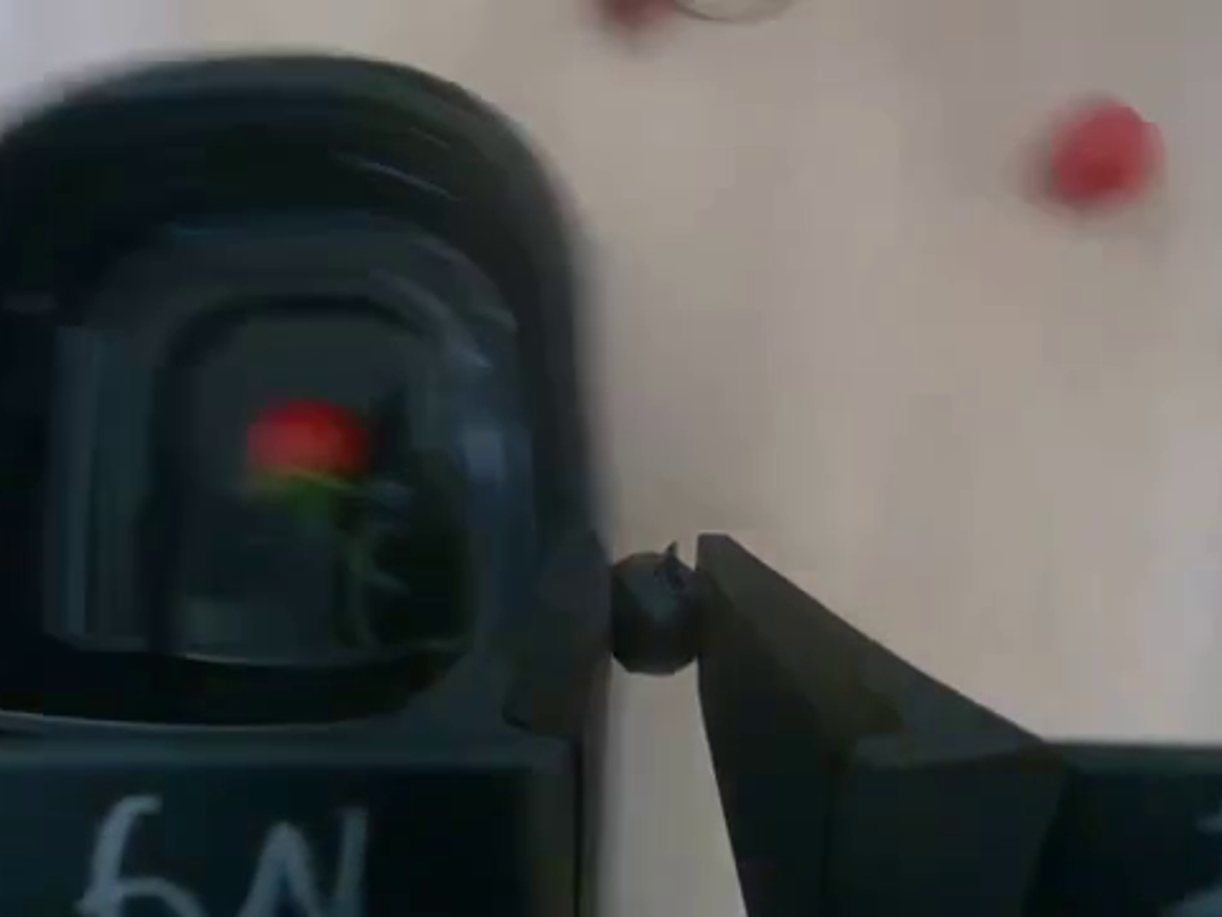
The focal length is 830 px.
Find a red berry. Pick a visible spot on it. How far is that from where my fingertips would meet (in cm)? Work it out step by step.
Where the fingertips would meet: pixel (654, 599), depth ≈ 10.9 cm
Red berry: pixel (1108, 141), depth ≈ 20.1 cm
Forward = object depth − fingertip depth = 20.1 − 10.9 = 9.2 cm
Right of the fingertips ≈ 12.1 cm
Down from the fingertips ≈ -9.6 cm
Total distance = √(forward² + right² + down²) = √(9.2² + 12.1² + (-9.6)²) = 18.0 cm
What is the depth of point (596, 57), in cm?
22.2
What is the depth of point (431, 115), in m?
0.171
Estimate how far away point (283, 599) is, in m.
0.207
